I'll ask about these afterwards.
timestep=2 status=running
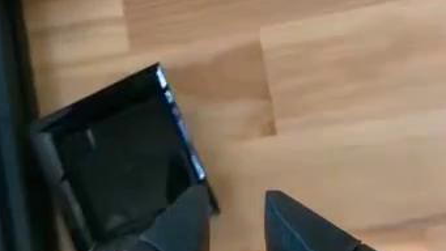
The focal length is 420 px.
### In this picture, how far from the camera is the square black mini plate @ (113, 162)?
Its depth is about 17.4 centimeters.

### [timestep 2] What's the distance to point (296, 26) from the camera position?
17.0 centimeters.

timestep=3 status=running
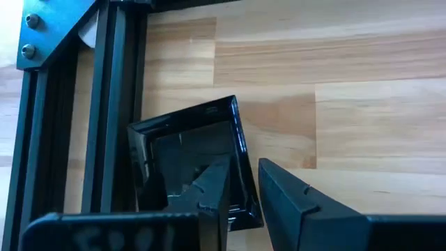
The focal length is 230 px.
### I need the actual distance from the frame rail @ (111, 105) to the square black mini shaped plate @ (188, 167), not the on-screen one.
About 5.4 centimeters.

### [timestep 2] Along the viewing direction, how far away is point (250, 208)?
Somewhere near 17.3 centimeters.

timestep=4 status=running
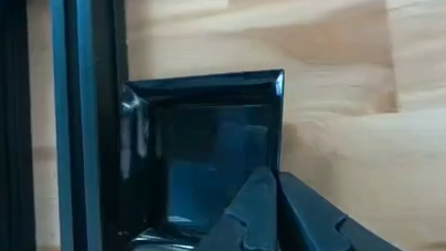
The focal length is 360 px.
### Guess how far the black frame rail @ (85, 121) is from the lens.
I'd estimate 13.5 centimeters.

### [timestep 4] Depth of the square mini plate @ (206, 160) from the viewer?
Around 13.3 centimeters.

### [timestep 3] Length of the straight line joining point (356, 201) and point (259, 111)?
Around 6.4 centimeters.

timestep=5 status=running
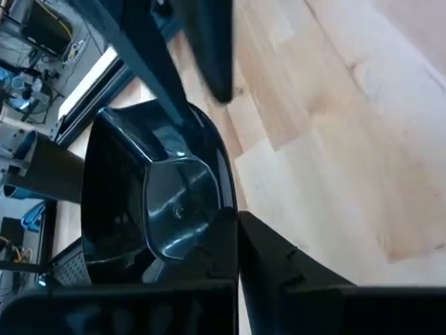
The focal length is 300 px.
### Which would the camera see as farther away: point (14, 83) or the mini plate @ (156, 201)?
That's point (14, 83).

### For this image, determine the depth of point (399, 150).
I'd estimate 21.6 centimeters.

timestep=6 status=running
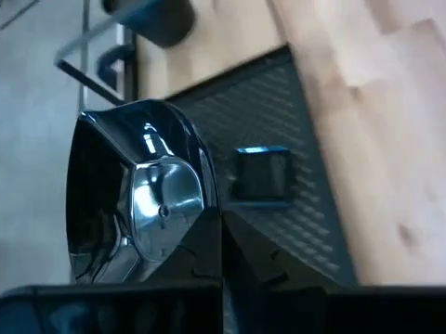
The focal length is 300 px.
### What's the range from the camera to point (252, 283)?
Roughly 6.9 centimeters.

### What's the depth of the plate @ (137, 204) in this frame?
14.8 centimeters, roughly.

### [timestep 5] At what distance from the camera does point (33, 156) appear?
I'd say 44.4 centimeters.

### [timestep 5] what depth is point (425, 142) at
It's roughly 20.7 centimeters from the lens.

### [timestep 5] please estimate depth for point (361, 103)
It's 24.5 centimeters away.

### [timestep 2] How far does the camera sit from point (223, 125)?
Point (223, 125) sits about 17.4 centimeters away.

